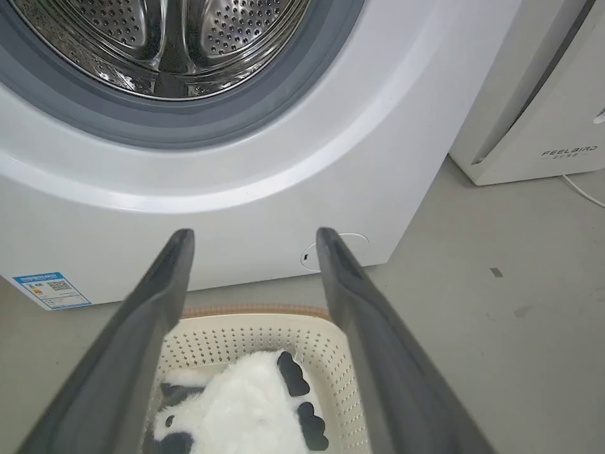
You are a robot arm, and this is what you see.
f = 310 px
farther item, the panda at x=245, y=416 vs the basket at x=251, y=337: basket
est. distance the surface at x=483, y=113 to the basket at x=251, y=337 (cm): 67.0
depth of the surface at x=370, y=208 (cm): 44.7
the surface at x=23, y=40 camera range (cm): 24.6
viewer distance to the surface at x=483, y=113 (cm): 70.2
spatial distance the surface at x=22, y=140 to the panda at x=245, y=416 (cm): 37.0
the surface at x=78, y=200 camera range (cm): 31.5
